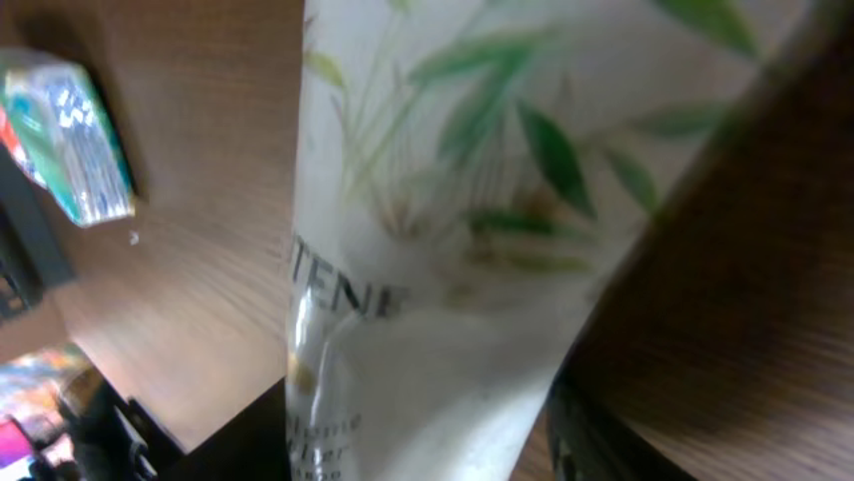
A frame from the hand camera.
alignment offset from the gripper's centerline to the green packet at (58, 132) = left by 16.8 centimetres, then up by 3.4 centimetres
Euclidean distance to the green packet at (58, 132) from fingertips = 21.2 centimetres
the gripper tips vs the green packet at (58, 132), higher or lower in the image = lower
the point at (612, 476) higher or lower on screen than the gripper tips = lower
